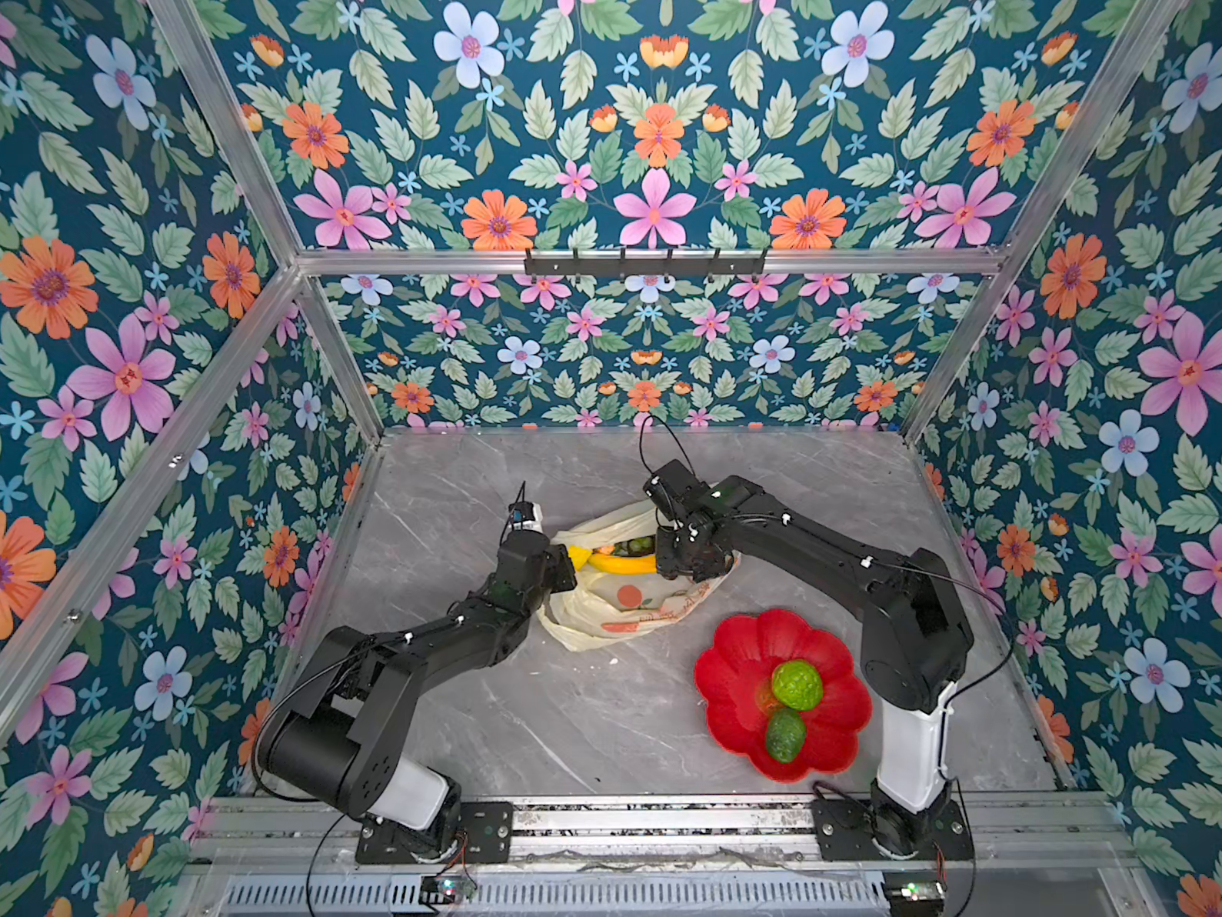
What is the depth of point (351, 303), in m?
1.030
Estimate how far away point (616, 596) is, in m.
0.972
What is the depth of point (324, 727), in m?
0.456
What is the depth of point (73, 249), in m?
0.589
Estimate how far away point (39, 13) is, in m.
0.554
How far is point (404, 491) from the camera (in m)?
1.134
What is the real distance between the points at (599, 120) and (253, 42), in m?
0.452
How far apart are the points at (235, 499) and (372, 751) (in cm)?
57.5
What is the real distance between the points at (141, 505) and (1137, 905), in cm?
129.3
